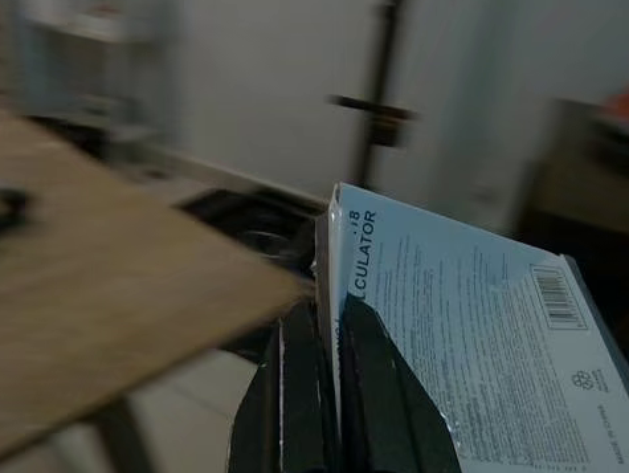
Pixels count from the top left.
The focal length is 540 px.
Find a printed carton. Give the pixel, then the depth in cm.
Answer: x=491, y=376, 13 cm
